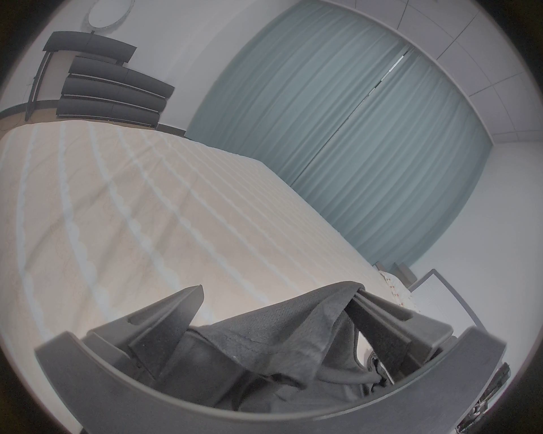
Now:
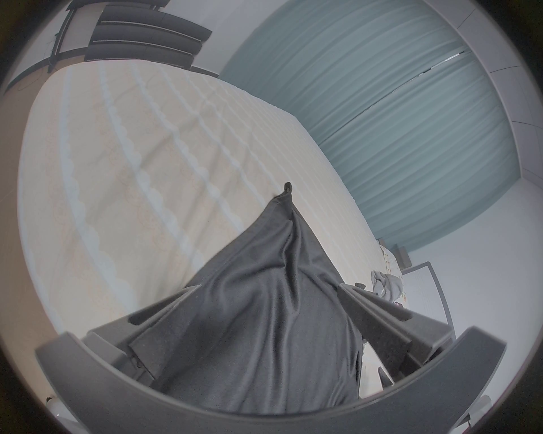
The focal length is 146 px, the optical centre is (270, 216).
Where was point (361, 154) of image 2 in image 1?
[335, 183]
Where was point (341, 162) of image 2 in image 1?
[317, 196]
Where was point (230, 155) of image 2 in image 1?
[140, 232]
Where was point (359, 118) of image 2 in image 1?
[325, 149]
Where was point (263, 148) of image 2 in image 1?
[205, 207]
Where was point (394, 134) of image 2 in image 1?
[362, 155]
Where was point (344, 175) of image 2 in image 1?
[323, 208]
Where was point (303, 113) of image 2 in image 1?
[270, 156]
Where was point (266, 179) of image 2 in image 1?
[200, 256]
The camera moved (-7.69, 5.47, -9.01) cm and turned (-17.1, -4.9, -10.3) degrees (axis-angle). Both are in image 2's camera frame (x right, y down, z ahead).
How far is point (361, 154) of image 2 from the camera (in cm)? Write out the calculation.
Match in image 1: (335, 183)
Lens distortion: too large to triangulate
Estimated depth ≈ 123.8 cm
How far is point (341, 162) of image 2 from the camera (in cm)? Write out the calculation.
Match in image 1: (317, 196)
Lens distortion: too large to triangulate
Estimated depth ≈ 136.0 cm
